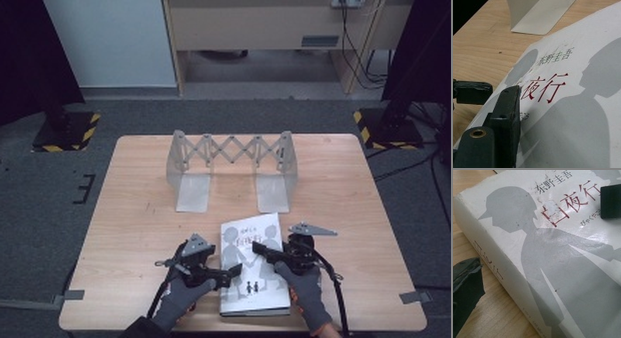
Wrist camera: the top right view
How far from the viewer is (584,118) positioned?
2.88 inches

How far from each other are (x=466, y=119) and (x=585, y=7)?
22.0 cm

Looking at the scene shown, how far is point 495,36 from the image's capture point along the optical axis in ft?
1.186

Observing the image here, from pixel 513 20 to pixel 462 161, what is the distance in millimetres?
307

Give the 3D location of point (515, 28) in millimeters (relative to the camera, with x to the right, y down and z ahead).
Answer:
(-37, -96, 334)

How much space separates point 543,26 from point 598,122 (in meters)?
0.246

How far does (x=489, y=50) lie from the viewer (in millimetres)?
337

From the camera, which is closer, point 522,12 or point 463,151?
point 463,151

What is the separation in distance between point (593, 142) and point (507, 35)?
30.0 centimetres

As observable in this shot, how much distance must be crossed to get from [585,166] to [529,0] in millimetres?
328

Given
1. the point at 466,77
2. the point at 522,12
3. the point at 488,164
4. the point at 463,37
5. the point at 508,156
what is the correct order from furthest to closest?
the point at 463,37 → the point at 522,12 → the point at 466,77 → the point at 508,156 → the point at 488,164

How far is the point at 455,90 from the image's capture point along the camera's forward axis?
0.634ft

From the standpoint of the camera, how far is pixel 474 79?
29.7 cm

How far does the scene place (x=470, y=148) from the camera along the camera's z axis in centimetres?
5.9

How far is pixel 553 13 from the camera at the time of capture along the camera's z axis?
0.301 metres

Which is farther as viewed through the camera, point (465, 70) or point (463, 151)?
point (465, 70)

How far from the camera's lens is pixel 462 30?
48.0 cm

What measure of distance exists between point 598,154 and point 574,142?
10 millimetres

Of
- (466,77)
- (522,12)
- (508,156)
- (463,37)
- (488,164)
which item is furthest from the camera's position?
(463,37)

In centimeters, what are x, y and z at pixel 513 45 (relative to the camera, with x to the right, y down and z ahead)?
(-3.6, -5.9, 30.2)

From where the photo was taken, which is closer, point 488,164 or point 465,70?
point 488,164

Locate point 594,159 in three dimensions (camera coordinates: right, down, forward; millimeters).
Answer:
(19, 25, 63)

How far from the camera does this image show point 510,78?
18.0 centimetres
